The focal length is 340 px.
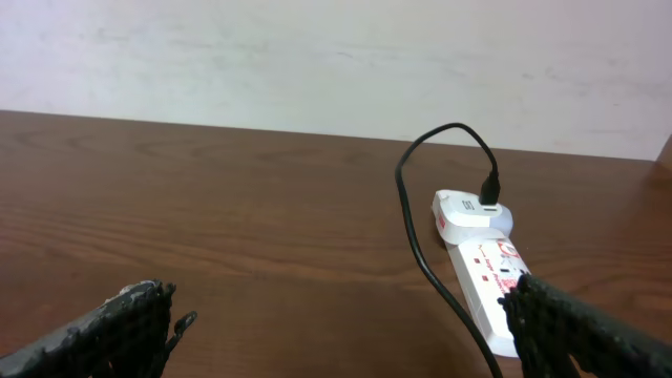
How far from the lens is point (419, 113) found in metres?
0.587

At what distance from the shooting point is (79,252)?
326 mm

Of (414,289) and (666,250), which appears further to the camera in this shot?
(666,250)

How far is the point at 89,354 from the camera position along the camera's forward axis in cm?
6.6

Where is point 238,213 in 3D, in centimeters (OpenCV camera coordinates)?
(-10.9, 3.0, 39.4)

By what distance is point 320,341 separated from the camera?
261 millimetres

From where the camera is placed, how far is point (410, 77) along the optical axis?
0.556 metres

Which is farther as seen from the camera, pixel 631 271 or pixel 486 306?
pixel 631 271

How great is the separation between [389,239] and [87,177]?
15.42 inches

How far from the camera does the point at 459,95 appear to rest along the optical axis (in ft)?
1.862

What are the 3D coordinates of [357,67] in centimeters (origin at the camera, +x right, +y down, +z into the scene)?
(4.0, -19.4, 55.1)

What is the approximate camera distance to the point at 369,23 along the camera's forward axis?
518mm

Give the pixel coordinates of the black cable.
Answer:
[411, 226]

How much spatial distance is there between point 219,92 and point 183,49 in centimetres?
8.5

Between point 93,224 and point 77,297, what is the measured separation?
10.5 centimetres

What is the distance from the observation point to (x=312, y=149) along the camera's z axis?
0.548 m

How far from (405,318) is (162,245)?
246 millimetres

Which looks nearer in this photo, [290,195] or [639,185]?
[290,195]
